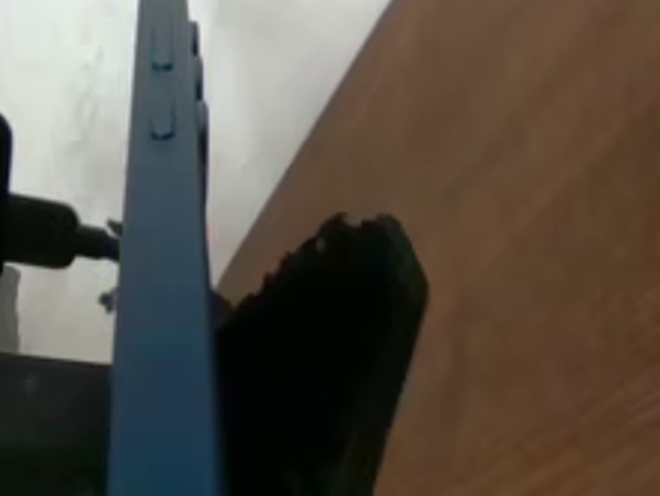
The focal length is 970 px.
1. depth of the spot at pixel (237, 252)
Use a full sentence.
From the lens, the spot at pixel (237, 252) is about 66.8cm away.
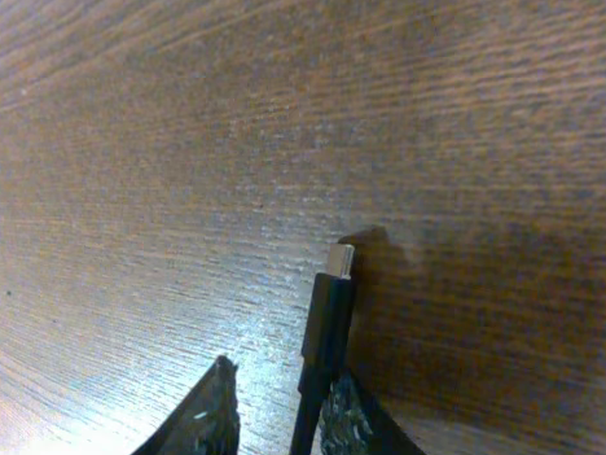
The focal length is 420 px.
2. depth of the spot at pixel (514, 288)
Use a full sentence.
From the lens, the spot at pixel (514, 288) is about 7.4cm away.
